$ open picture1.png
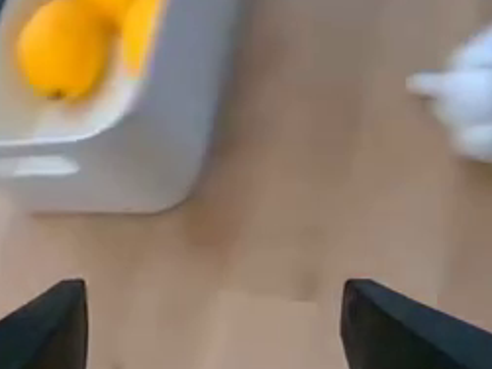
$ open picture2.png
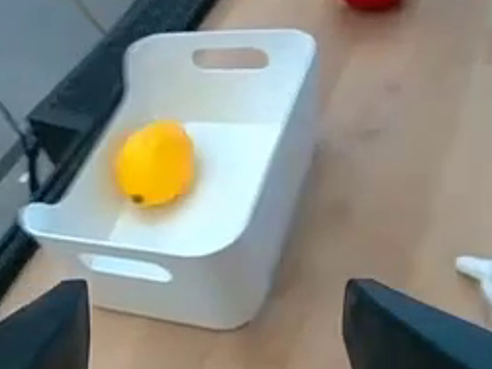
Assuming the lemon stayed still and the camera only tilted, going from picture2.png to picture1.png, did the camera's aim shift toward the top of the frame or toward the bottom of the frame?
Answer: toward the bottom of the frame
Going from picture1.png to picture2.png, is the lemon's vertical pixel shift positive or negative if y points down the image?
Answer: positive
